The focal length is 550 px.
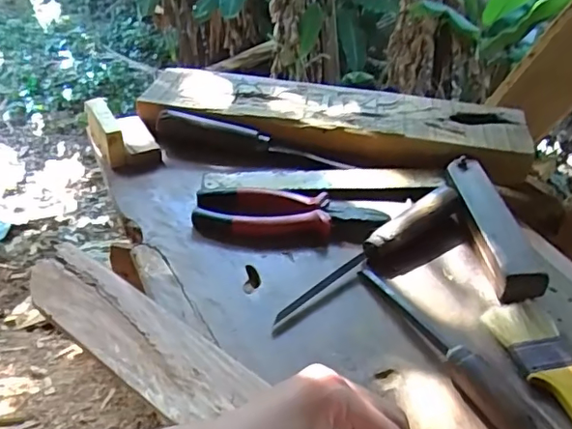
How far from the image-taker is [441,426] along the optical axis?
37.7cm

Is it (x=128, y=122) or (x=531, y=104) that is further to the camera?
(x=531, y=104)

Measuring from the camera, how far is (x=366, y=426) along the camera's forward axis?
0.30 metres

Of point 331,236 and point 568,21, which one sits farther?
point 568,21

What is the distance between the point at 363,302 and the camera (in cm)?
46.5

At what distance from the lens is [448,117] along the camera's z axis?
25.69 inches

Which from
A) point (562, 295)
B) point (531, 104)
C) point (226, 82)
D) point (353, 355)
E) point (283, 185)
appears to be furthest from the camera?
point (531, 104)

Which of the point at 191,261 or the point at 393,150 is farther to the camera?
the point at 393,150

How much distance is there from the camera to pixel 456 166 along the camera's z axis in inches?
23.33

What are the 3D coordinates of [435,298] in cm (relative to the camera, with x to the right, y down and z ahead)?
(12.9, 7.2, 47.4)

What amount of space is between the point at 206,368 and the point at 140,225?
193 millimetres

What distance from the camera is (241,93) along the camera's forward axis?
0.68 m

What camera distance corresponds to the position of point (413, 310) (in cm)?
45.0

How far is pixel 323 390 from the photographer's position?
0.30m

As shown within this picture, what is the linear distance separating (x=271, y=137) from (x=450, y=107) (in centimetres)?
22.5

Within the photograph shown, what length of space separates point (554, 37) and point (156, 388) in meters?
0.73

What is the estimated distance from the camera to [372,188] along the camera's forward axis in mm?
587

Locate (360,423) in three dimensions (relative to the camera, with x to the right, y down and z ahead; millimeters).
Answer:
(41, 114, 299)

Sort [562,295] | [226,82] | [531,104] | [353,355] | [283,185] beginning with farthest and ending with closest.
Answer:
[531,104], [226,82], [283,185], [562,295], [353,355]

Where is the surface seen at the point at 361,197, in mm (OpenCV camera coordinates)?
(79, -18, 575)

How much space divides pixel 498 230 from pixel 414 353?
0.545 ft

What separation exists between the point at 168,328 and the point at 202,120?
0.29 metres

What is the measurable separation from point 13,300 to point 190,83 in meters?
1.88
